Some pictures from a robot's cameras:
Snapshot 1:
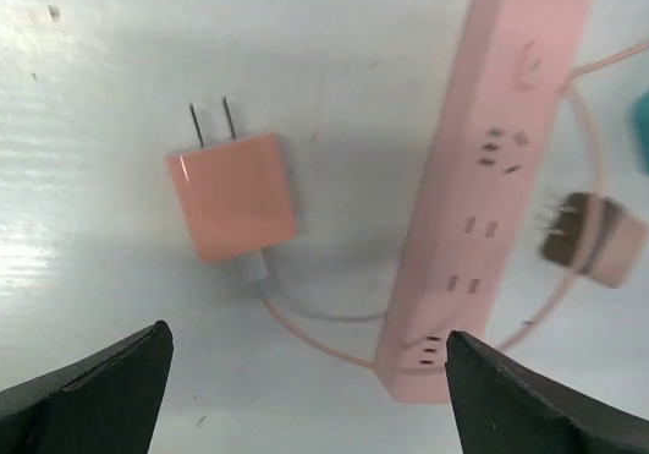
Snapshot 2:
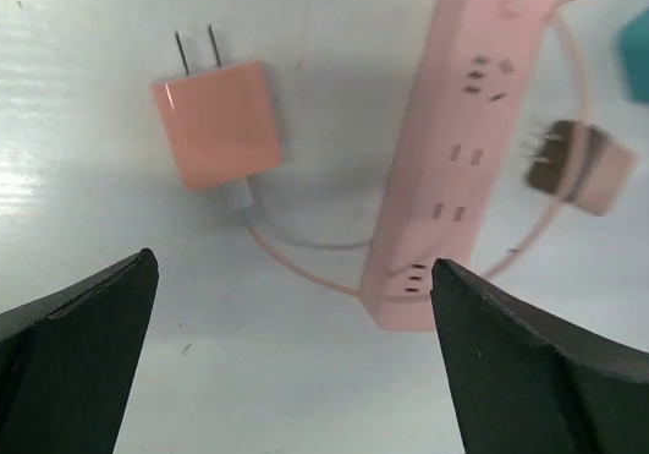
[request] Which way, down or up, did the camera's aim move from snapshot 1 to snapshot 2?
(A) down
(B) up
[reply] A
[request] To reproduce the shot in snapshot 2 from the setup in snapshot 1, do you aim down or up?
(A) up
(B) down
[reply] B
